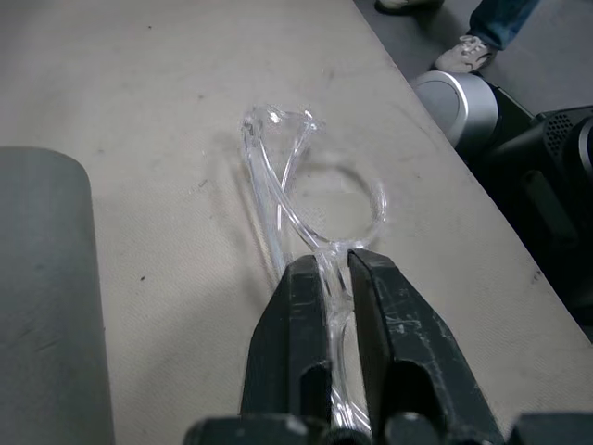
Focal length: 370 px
**From where this photo was taken, how far away is the surface at (447, 277)? Give it in millimeters.**
154 mm

**Note to self: check how much farther the surface at (238, 260) is from the camera than the surface at (381, 310). Give it in millimeters.**
78 mm

**Camera distance of the grey cylinder at (44, 297)? Give it in millimeters.**
104 mm

**how far away is the surface at (381, 310) from the grey cylinder at (44, 297)
Give it in millimeters.**
95 mm

**Give an estimate of the distance between the surface at (114, 140) and the surface at (447, 277). Give it in millimeters.**
159 mm

